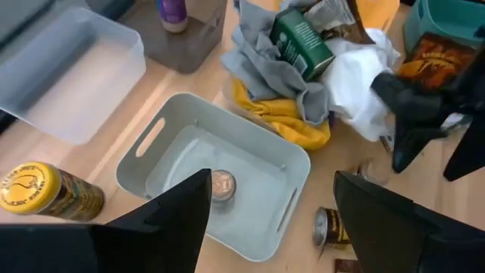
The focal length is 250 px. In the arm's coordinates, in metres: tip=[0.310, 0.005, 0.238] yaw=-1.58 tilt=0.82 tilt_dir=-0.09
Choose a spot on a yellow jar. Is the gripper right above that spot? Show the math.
Yellow jar: at (49, 195)
Where the gripper would land: (237, 235)
Error right in the image ≈ -0.183 m
Error up in the image ≈ 0.023 m
Image right, in the arm's axes = (cos(yaw), sin(yaw)) = (cos(-1.58), sin(-1.58)) = (-0.009, -1.000)
Image up, in the arm's axes = (-sin(yaw), cos(yaw)) = (1.000, -0.009)
Move = error right × image right + error up × image up = -0.183 × (-0.009, -1.000) + 0.023 × (1.000, -0.009) = (0.025, 0.183) m
New position = tip + move = (0.310, 0.005) + (0.025, 0.183) = (0.335, 0.188) m
Length of the move = √(0.025² + 0.183²) = 0.185 m
Lined up (within 0.02 m)? 0.185 ≥ 0.02, so no
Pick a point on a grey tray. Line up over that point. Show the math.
Grey tray: at (295, 164)
Where the gripper would land: (237, 235)
Error right in the image ≈ 0.072 m
Error up in the image ≈ 0.084 m
Image right, in the arm's axes = (cos(yaw), sin(yaw)) = (cos(-1.58), sin(-1.58)) = (-0.009, -1.000)
Image up, in the arm's axes = (-sin(yaw), cos(yaw)) = (1.000, -0.009)
Move = error right × image right + error up × image up = 0.072 × (-0.009, -1.000) + 0.084 × (1.000, -0.009) = (0.083, -0.073) m
New position = tip + move = (0.310, 0.005) + (0.083, -0.073) = (0.393, -0.068) m
Length of the move = √(0.083² + (-0.073)²) = 0.111 m
Lined up before the move (within 0.02 m)? 0.111 ≥ 0.02, so no
